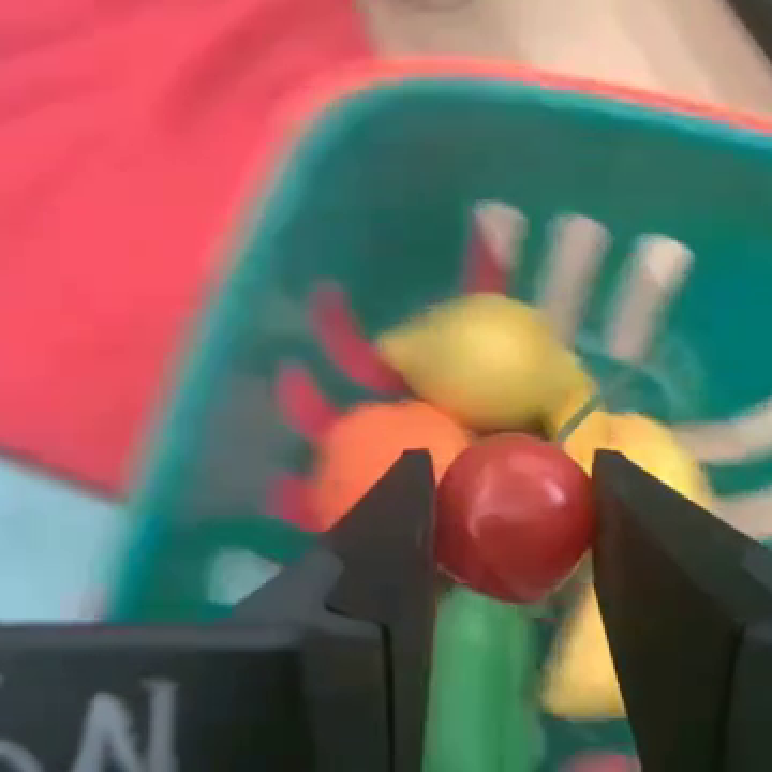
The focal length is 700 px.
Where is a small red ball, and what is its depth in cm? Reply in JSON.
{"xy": [515, 502], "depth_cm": 9.3}
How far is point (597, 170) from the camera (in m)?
0.202
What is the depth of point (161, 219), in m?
0.265
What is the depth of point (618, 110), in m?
0.186
